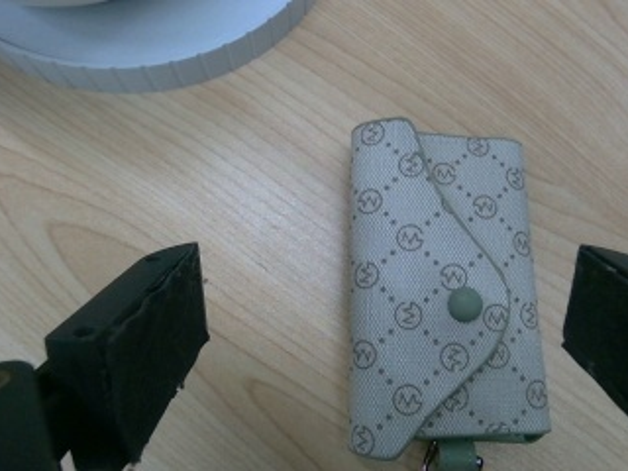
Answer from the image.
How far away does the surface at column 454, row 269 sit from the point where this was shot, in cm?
13.0 centimetres
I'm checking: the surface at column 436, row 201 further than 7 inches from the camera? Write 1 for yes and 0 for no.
0
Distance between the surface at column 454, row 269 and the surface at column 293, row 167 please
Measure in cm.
7.1 centimetres
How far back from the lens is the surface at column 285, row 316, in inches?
5.9 inches
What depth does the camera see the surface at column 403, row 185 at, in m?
0.137 metres
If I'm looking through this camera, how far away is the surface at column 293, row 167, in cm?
16.3 centimetres
